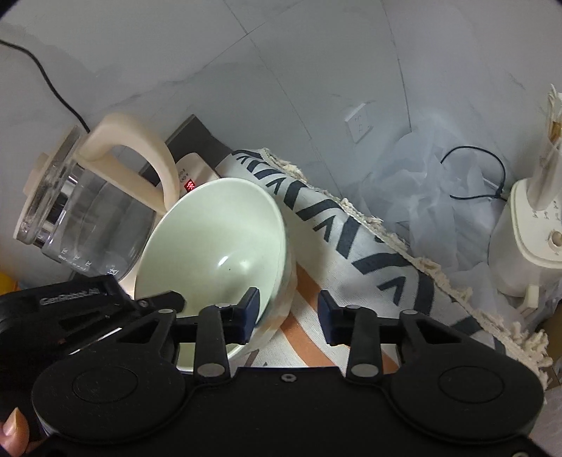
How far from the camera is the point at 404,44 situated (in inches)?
20.14

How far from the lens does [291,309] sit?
205mm

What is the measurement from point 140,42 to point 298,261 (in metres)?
0.38

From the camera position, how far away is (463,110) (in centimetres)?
53.8

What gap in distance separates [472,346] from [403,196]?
68.4 cm

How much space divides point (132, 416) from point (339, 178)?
0.71 m

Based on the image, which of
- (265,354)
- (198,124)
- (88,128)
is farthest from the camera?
(198,124)

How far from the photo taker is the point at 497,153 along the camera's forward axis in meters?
0.54

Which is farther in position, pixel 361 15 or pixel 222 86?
pixel 361 15

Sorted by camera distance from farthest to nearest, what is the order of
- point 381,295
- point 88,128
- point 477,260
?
point 477,260, point 88,128, point 381,295

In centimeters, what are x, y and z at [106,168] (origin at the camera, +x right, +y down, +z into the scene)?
(-17.6, -6.1, 20.5)

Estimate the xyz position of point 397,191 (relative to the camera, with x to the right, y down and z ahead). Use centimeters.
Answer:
(30.6, -11.2, 67.7)

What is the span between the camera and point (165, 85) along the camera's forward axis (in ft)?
1.08

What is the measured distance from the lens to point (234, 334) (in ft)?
0.31

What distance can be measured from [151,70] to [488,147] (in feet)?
2.69

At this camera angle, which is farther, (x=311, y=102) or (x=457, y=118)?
(x=457, y=118)

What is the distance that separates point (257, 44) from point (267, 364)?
47.2cm

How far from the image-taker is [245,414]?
4.3 cm

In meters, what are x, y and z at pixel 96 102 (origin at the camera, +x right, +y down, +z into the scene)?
(-0.281, -0.189, 0.273)

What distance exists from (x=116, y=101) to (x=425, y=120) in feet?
2.68

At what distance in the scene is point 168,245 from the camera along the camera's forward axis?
7.63 inches

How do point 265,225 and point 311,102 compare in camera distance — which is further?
point 311,102

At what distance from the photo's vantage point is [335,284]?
0.20 m
